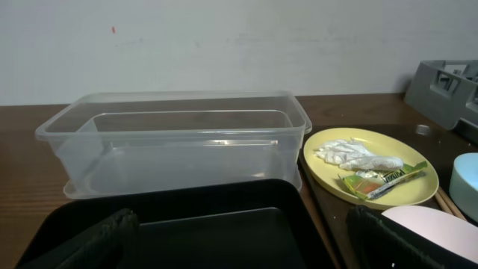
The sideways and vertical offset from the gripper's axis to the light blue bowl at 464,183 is 0.269m to the right and 0.107m down.
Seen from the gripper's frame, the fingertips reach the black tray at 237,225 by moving 0.003m to the left, 0.151m down and 0.140m forward.
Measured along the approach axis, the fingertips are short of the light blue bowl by 0.163m.
